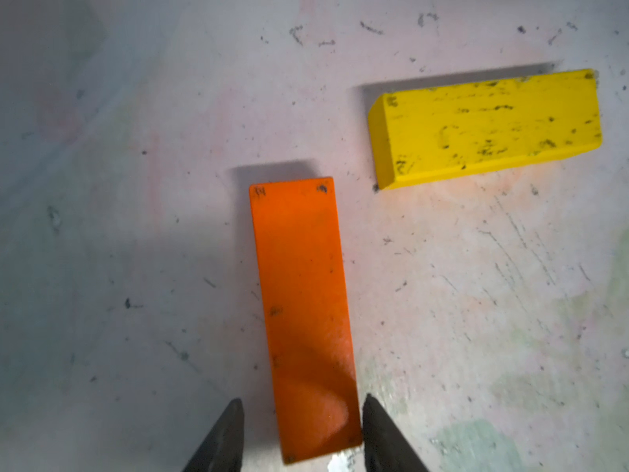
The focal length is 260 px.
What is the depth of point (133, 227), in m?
0.091
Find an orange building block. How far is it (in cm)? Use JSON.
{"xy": [300, 306], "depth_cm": 8.4}
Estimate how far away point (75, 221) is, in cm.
8.9
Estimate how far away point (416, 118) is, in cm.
9.0
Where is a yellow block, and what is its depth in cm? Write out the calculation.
Pixel: (484, 127)
Edges: (372, 144), (599, 108)
Apparent size = √((599 - 372)² + (144 - 108)²) = 230 px
Actual size ≈ 8.9 cm
Depth = focal length × actual size / apparent size = 260 × 8.9 / 230 = 10.1 cm
